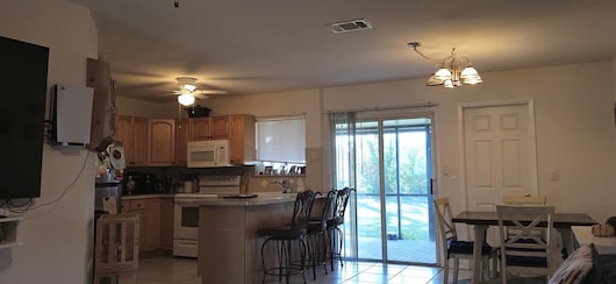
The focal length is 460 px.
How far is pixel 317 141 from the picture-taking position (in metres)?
6.51

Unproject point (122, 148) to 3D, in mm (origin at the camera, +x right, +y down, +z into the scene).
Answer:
(-2593, 88, 6477)

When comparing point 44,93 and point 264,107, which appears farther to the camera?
point 264,107

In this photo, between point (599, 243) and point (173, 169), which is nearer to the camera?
point (599, 243)

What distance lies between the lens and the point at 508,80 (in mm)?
5506

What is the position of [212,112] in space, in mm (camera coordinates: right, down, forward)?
(-1541, -478, 7421)

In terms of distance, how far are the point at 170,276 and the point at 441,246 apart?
330cm

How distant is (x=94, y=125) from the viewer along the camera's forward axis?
342 cm

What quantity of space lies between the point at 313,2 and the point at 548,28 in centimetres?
212

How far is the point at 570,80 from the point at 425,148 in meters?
1.84

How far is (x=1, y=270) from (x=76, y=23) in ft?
5.55

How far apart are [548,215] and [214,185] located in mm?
4748

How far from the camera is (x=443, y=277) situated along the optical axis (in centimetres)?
492

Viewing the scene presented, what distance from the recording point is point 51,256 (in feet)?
10.1

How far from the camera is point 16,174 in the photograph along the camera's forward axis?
281 cm

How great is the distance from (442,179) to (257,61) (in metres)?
2.74

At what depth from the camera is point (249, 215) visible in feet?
15.8

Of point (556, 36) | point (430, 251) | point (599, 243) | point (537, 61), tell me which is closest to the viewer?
point (599, 243)

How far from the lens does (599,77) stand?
5109 mm

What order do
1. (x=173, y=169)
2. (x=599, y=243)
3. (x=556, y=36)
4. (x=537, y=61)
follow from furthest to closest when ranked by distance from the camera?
(x=173, y=169) > (x=537, y=61) > (x=556, y=36) > (x=599, y=243)

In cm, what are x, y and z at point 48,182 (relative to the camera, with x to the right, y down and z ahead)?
(-172, 26, 307)

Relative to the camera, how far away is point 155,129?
286 inches

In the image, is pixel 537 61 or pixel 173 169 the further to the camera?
pixel 173 169
